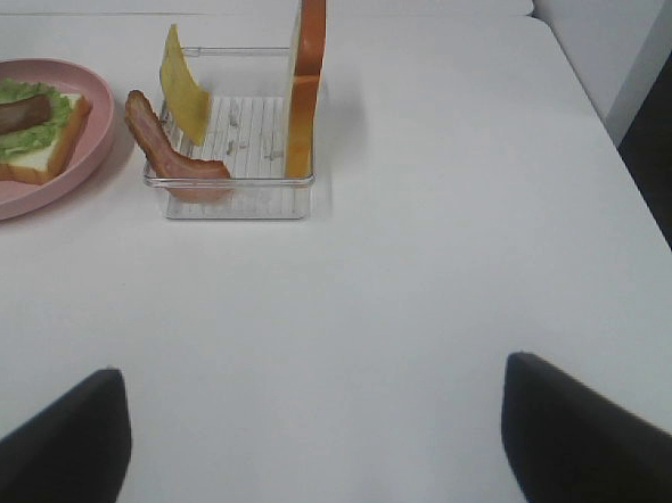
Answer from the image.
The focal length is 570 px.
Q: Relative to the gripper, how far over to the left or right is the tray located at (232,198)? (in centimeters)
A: left 5.4
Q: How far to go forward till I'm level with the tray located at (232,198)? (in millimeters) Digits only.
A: 345
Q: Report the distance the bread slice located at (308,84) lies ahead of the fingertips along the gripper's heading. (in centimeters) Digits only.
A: 34.1
